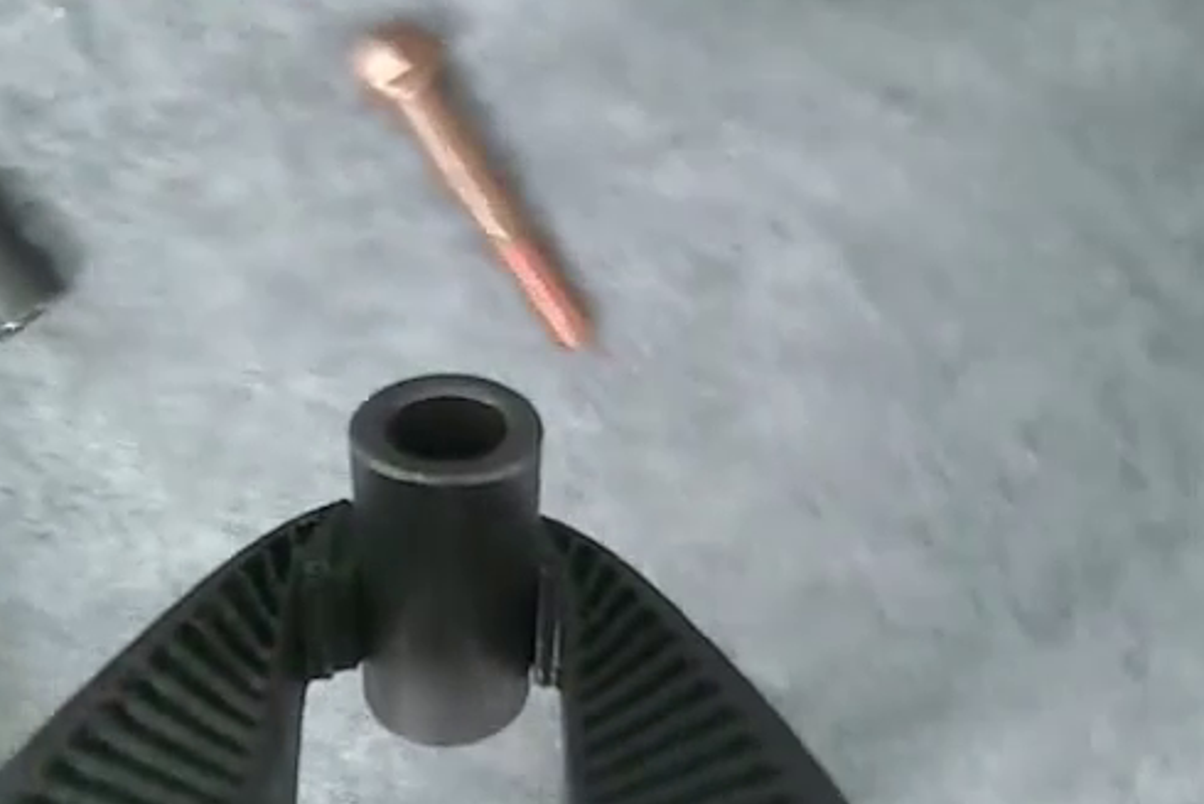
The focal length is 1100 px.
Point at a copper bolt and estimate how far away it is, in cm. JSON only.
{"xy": [396, 55], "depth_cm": 20.7}
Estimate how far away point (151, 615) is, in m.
0.264
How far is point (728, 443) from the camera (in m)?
0.244
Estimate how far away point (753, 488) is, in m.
0.247
